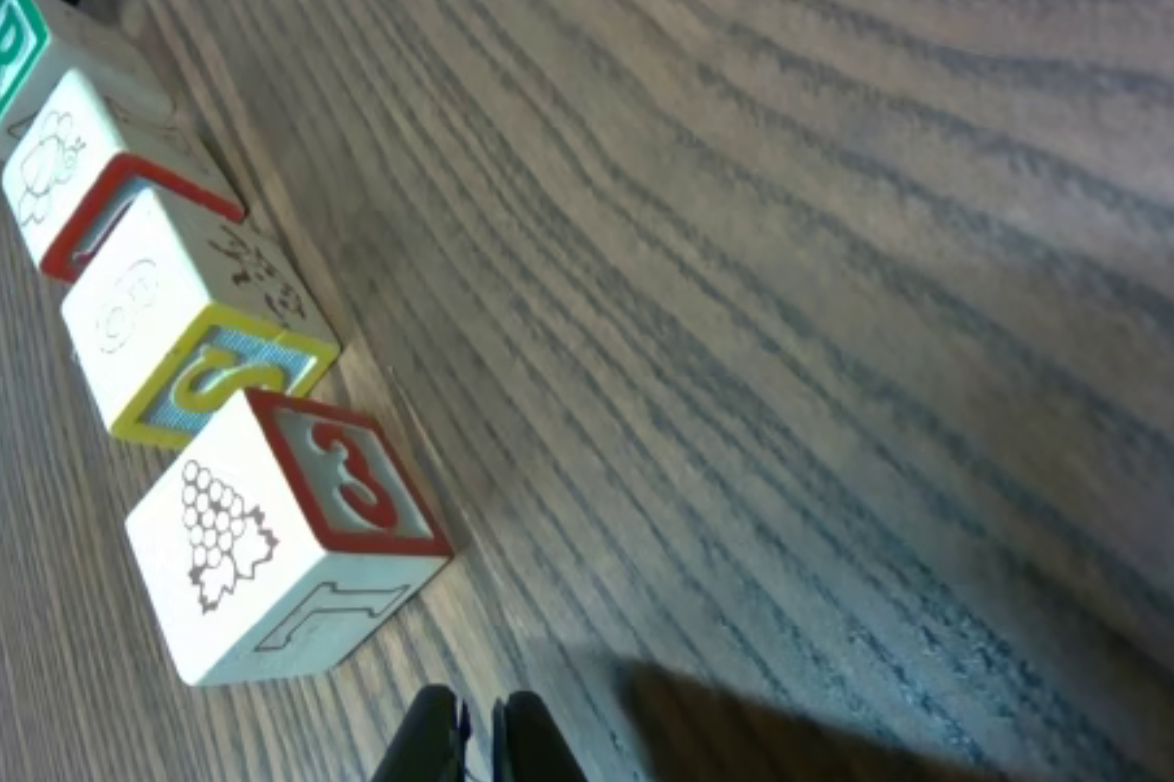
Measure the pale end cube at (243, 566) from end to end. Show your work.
True size ≈ 4.4 cm
Edge pixels: (163, 638), (385, 441)
Size in the image = √((385 − 163)² + (638 − 441)²) = 297 px
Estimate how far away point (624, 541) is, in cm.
11.6
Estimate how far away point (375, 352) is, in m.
0.15
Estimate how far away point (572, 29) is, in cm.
13.6
